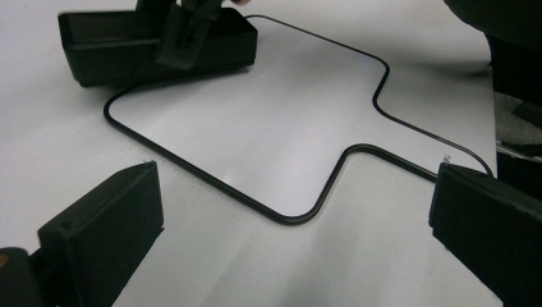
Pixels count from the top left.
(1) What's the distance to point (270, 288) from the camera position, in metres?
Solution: About 0.132 m.
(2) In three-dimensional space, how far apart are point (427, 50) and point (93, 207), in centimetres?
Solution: About 34.0 cm.
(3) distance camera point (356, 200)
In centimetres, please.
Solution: About 16.8 cm.
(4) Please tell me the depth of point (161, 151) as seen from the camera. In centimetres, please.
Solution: About 17.2 cm.
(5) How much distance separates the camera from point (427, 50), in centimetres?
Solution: About 29.9 cm.
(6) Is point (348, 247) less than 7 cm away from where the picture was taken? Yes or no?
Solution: No.
